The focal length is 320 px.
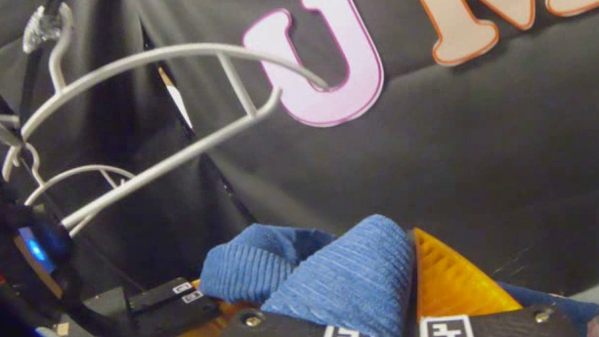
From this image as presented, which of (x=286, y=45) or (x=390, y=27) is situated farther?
(x=286, y=45)

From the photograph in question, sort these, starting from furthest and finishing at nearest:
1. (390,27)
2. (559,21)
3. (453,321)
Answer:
(390,27)
(559,21)
(453,321)

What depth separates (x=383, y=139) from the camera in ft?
1.907

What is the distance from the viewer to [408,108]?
516 millimetres

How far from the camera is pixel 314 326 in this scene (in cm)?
7.9

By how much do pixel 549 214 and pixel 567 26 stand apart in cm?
42.6

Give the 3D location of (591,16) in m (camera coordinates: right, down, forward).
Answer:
(0.407, -0.233, 0.240)

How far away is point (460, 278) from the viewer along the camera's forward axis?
9.7 cm

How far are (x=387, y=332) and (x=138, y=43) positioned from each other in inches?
38.16

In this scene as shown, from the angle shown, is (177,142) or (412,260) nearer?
(412,260)

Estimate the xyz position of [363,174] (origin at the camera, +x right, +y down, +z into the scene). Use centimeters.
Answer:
(13.7, 1.5, 66.0)

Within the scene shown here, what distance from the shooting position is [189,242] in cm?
91.8

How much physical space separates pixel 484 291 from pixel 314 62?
0.568 meters

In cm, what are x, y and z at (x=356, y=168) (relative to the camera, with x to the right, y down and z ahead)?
(12.0, 0.1, 66.0)

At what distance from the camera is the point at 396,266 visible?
0.340 ft

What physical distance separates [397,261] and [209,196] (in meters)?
0.857

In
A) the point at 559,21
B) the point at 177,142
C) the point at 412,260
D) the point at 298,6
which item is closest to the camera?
the point at 412,260

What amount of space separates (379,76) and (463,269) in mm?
477

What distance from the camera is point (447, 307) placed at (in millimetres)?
84

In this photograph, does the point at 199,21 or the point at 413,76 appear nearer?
the point at 413,76

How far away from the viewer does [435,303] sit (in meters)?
0.088

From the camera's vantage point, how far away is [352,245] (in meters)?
0.115

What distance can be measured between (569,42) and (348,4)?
0.382m
